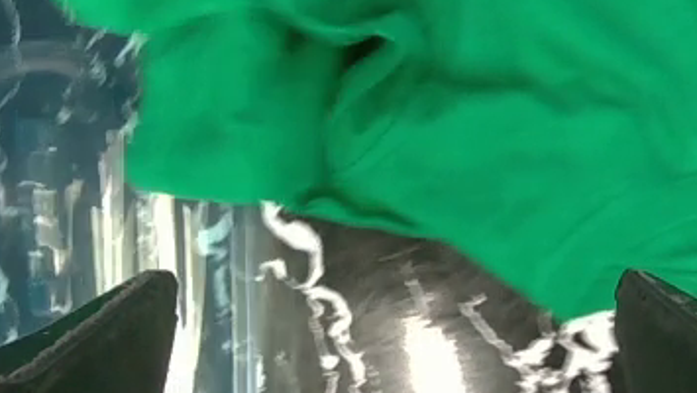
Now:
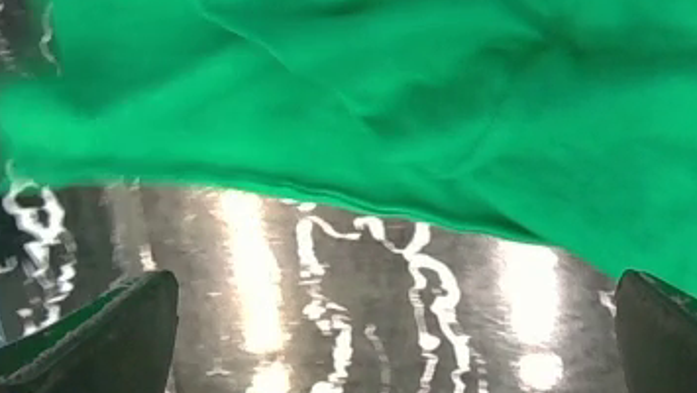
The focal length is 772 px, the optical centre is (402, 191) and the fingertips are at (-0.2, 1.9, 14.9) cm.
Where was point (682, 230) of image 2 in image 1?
[531, 221]
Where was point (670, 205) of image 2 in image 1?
[521, 201]
